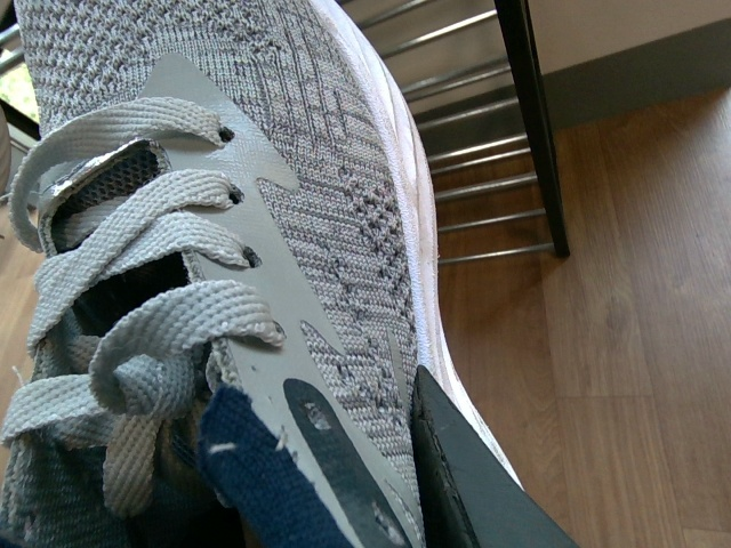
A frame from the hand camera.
The camera is separated from the laced sneaker at column 319, row 193 by 90 millimeters.
The camera is separated from the spot at pixel column 57, row 94 by 96 millimeters.
The camera is separated from the spot at pixel column 384, row 281 by 92 millimeters.
The camera is separated from the spot at pixel column 335, row 470 by 61 millimeters.
The camera is separated from the spot at pixel column 605, row 359 by 526 millimeters.
The camera is separated from the spot at pixel column 281, row 58 by 101 millimeters.
The straight-line distance between the laced sneaker at column 319, row 193 and the spot at pixel column 57, row 94 is 61 millimeters.
